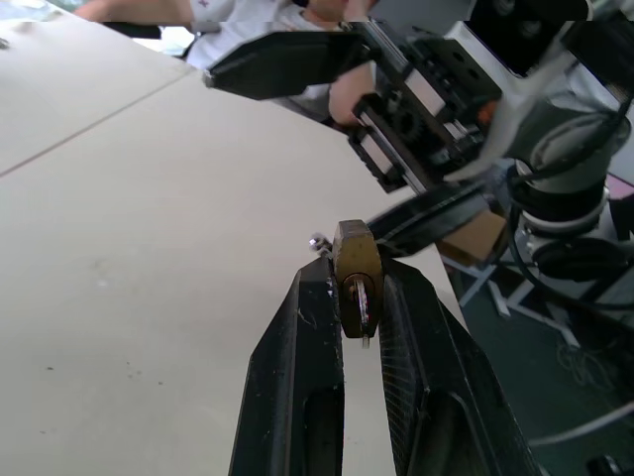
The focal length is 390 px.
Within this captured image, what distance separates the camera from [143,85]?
478 millimetres

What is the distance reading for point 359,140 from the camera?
0.19 m

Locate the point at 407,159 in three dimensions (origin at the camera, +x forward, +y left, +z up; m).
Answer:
(0.169, -0.039, 0.035)

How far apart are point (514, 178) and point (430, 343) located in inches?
9.26

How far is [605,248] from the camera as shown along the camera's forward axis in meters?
0.28

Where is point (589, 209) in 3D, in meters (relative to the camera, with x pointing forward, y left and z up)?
(0.269, -0.190, 0.022)

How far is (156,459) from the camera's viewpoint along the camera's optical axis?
16.5 cm

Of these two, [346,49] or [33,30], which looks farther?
[33,30]

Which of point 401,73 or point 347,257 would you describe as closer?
point 347,257

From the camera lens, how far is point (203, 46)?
911mm

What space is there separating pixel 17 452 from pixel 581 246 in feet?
1.15

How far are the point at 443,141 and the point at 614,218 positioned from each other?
0.21m

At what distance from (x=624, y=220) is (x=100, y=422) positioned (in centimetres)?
35.0

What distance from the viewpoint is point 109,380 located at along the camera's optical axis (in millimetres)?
185

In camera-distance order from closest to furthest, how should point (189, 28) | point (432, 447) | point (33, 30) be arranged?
point (432, 447) → point (33, 30) → point (189, 28)

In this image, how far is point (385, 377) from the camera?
3.06 inches

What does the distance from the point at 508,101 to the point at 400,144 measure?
4.5 cm

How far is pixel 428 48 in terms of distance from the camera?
0.15 metres

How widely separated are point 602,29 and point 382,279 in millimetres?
138

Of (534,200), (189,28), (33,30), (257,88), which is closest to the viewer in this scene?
(257,88)

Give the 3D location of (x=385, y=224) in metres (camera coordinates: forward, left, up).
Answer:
(0.107, -0.019, 0.004)

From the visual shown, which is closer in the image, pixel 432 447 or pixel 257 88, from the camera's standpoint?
pixel 432 447

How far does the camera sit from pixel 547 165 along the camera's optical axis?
239 mm
